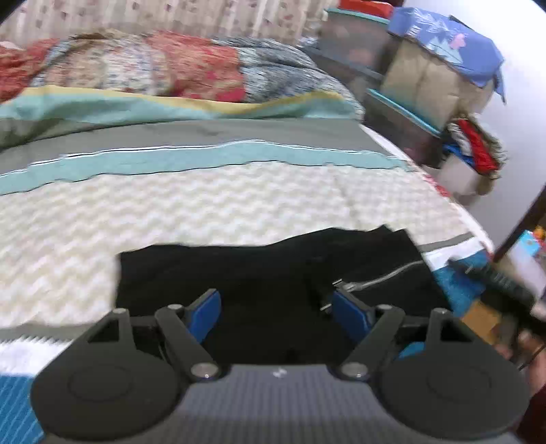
Looking through the camera, pixel (x=77, y=195) is about thirty-one centimetres away.
The front-to-back separation from pixel (x=124, y=84) back to pixel (x=307, y=113) is thirty-three centimetres.
Between pixel (x=326, y=86) and pixel (x=383, y=214), the object deeper in the scene is pixel (x=326, y=86).
